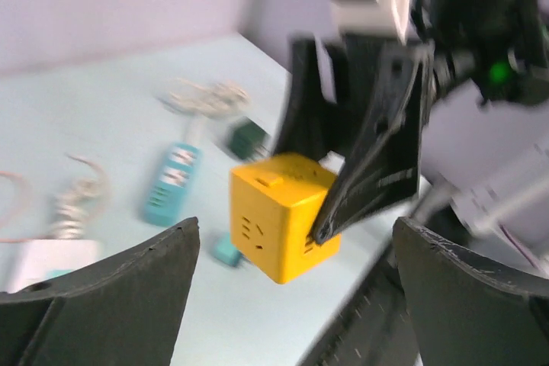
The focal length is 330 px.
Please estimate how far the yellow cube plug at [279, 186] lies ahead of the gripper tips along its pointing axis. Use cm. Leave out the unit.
4.3
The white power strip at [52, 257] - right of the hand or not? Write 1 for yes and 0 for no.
0
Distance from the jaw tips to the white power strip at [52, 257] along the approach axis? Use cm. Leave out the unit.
10.6
